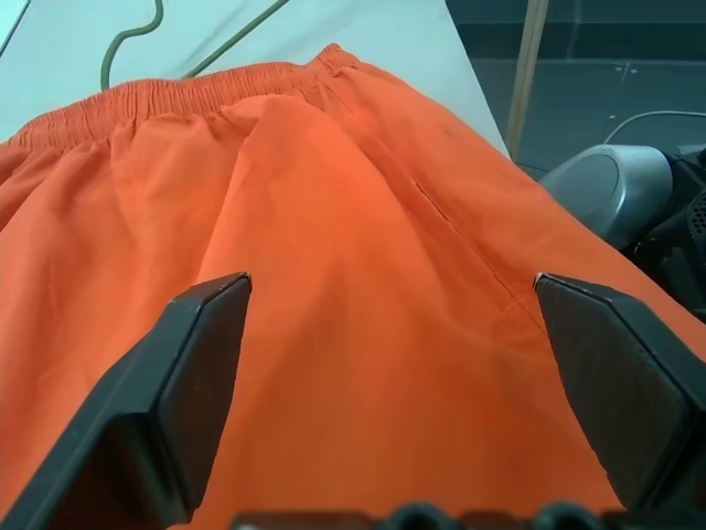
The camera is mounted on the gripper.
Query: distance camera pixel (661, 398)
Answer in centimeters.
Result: Roughly 6.4 cm.
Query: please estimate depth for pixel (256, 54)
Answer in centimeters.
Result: About 32.5 cm.
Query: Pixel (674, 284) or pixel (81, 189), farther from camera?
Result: Farther: pixel (674, 284)
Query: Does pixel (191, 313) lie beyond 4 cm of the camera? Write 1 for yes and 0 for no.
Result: 1
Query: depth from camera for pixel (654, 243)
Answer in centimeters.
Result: That's 30.9 cm.
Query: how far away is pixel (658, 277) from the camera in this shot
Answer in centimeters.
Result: Maybe 29.6 cm.
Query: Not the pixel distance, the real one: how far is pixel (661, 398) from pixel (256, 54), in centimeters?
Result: Somewhere around 33.8 cm.
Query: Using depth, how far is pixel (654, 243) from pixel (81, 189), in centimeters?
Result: 37.2 cm
